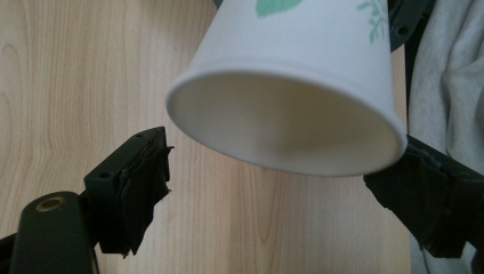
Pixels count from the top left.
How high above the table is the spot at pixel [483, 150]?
Approximately 18 millimetres.
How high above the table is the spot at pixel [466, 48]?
Approximately 20 millimetres.
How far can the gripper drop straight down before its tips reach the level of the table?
Approximately 98 millimetres.
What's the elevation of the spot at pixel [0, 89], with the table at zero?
Approximately 0 millimetres.
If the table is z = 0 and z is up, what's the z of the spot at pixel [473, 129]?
Approximately 19 millimetres.
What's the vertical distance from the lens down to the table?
Approximately 208 millimetres.
